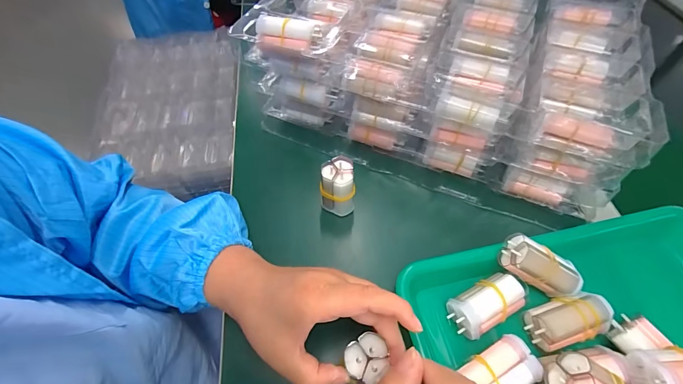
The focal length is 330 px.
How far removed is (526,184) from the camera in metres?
0.38

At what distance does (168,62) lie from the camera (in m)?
0.79

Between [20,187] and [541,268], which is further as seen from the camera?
[541,268]

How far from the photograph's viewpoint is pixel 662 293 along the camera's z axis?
0.42 m

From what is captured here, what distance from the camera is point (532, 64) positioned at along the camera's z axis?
0.32 m

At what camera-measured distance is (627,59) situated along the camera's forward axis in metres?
0.34

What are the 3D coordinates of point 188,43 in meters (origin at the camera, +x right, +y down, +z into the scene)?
(-0.376, -0.364, 0.800)

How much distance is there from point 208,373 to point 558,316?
1.154 feet

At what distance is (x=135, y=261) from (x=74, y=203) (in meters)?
0.07

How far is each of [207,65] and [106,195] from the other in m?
0.56

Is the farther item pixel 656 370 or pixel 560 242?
pixel 560 242

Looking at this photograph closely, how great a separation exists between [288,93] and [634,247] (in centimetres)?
44.2

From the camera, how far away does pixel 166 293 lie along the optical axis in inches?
12.19

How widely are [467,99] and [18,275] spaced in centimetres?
38.1

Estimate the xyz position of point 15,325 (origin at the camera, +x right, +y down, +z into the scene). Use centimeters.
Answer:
(-17.6, 7.2, 17.8)

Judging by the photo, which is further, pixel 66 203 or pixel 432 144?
pixel 432 144

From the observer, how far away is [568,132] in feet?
1.02

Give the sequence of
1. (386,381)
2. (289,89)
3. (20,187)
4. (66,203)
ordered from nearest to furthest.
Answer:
(386,381), (20,187), (66,203), (289,89)

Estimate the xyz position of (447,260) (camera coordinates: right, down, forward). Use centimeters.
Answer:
(10.2, 6.6, 32.3)

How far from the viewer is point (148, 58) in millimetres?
797

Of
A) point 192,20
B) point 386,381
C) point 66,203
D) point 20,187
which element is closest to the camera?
point 386,381

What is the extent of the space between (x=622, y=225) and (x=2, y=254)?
0.52 meters

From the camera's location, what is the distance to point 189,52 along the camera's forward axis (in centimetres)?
79.6
